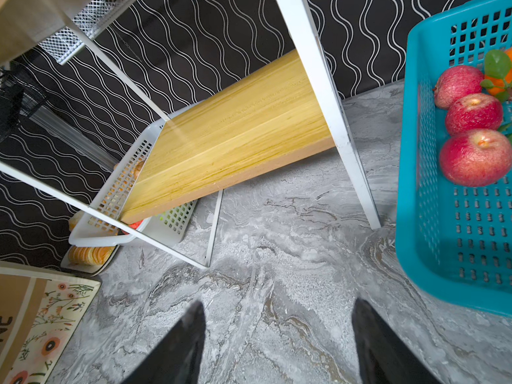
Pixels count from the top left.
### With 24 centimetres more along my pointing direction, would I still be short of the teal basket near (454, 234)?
No.

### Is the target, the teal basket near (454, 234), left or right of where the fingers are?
Right.

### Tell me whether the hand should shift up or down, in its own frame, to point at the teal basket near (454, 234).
Down.

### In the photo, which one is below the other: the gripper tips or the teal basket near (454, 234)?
The gripper tips.

